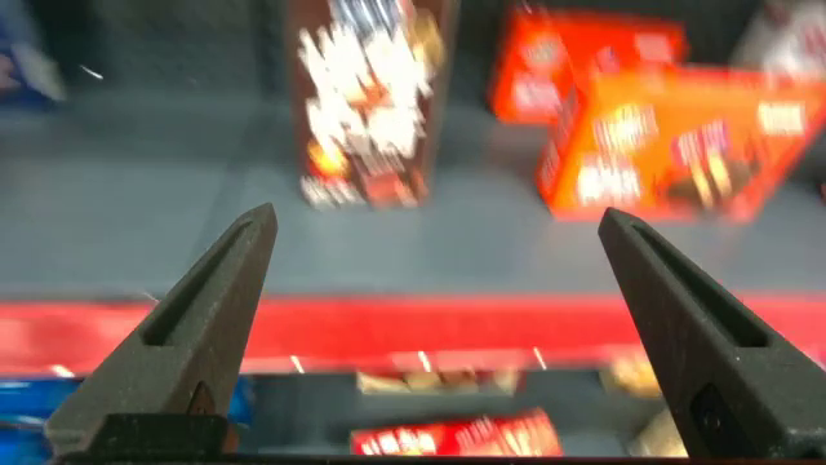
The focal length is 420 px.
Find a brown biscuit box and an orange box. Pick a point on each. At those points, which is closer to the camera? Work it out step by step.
Brown biscuit box: pixel (368, 45), depth ~ 26.3 cm
Orange box: pixel (678, 142), depth ~ 30.8 cm
Comparison: 26.3 < 30.8
Closer: brown biscuit box
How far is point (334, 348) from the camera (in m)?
0.255
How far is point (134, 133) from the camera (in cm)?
37.1
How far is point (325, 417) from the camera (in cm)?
62.6
